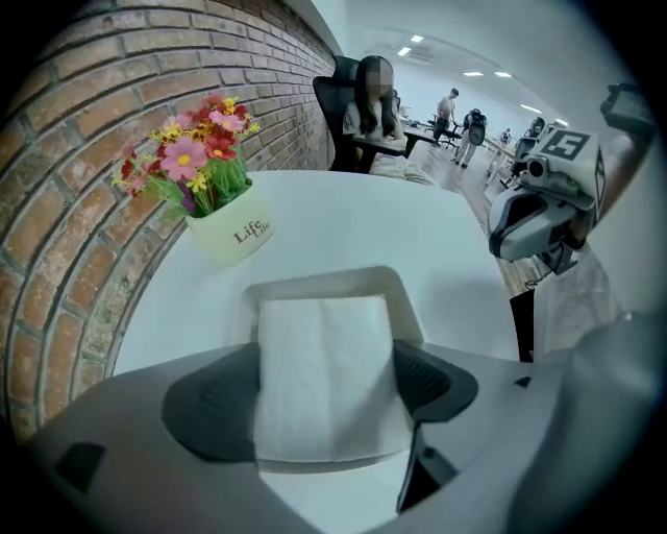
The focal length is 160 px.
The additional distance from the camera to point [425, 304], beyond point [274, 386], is 100 mm.
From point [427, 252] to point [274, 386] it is 236 mm.
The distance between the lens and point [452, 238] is 224 mm.
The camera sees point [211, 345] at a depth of 146 mm.
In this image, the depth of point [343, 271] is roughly 118 mm.
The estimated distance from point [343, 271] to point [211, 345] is 174 mm.
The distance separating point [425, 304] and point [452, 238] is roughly 143 mm.
